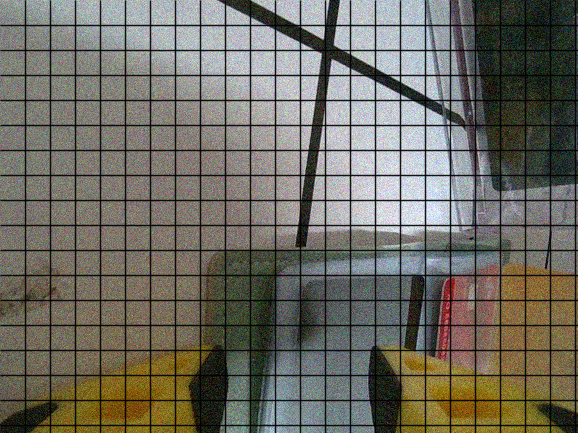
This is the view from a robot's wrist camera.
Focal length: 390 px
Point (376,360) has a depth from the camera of 0.084 m.
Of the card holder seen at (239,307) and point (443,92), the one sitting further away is point (443,92).
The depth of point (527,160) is 0.150 m.
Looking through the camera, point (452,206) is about 0.159 m away.
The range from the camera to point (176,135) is 0.085 m.
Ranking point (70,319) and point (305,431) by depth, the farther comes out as point (305,431).
